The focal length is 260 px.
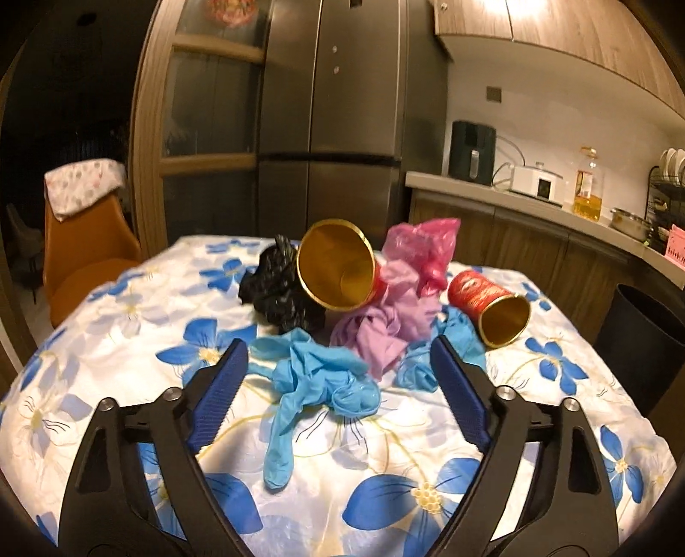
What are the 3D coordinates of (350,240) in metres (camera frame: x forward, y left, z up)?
(0.215, -0.010, 0.027)

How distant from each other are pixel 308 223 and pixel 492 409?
1047mm

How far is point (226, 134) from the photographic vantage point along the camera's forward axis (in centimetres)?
106.3

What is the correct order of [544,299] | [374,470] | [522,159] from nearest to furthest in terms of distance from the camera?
[374,470], [544,299], [522,159]

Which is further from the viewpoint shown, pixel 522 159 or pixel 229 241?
pixel 522 159

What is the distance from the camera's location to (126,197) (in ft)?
2.624

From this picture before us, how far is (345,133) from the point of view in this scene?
2.760ft

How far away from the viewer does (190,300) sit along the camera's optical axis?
26.7cm

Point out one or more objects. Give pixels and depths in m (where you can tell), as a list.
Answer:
- black bag [278,291]: 0.228 m
- orange chair [81,256]
- lilac glove [381,326]: 0.215 m
- flowered tablecloth [129,326]: 0.199 m
- crumpled blue glove [317,390]: 0.151 m
- pink plastic bag [424,248]: 0.297 m

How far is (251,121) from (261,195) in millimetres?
410

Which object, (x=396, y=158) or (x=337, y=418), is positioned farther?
(x=396, y=158)

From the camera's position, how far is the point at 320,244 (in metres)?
0.229

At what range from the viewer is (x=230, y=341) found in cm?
21.6

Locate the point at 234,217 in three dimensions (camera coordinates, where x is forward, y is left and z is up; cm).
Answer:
(123.8, 53.3, 28.4)

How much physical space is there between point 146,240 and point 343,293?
102.3 centimetres

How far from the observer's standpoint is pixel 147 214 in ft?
2.707

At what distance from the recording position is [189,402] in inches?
2.48

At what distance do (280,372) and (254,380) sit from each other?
36 mm
